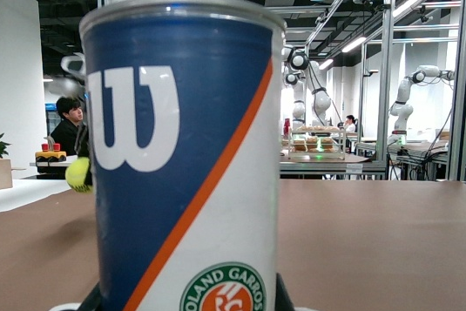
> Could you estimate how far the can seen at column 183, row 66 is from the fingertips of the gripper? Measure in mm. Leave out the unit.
117
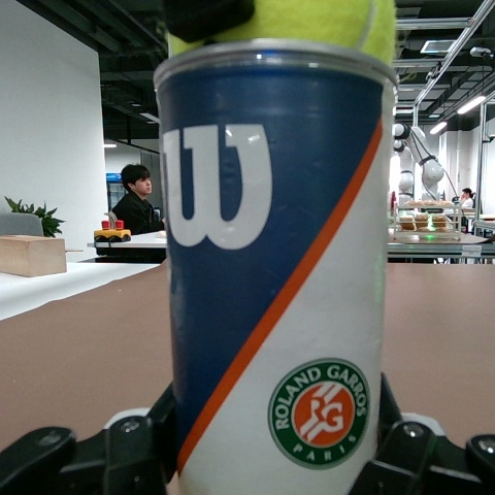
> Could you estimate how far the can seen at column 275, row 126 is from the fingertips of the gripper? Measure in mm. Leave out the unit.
116
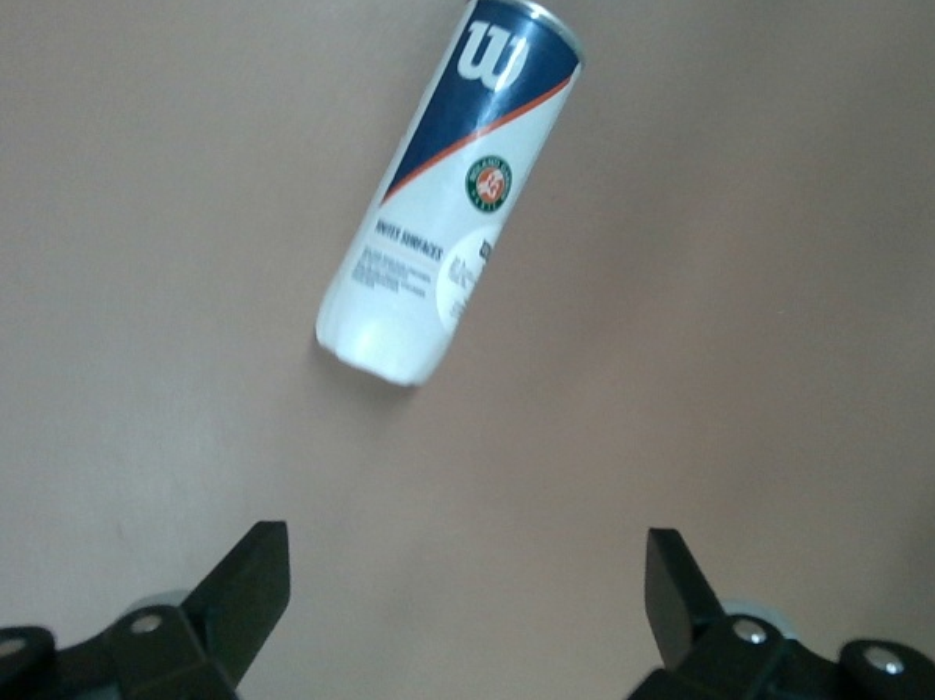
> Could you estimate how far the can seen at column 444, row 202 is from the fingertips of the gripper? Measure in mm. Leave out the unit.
201
